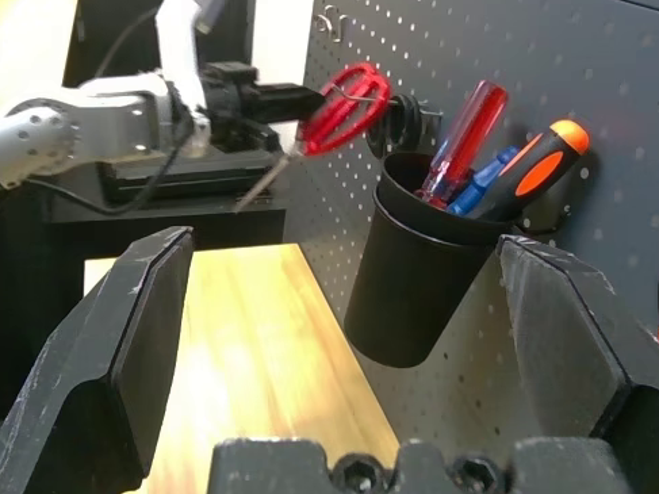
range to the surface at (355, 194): 595mm
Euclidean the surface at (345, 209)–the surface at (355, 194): 33mm
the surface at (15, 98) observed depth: 329mm
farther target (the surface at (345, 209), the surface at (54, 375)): The surface at (345, 209)
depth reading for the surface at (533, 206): 336mm
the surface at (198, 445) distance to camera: 500mm
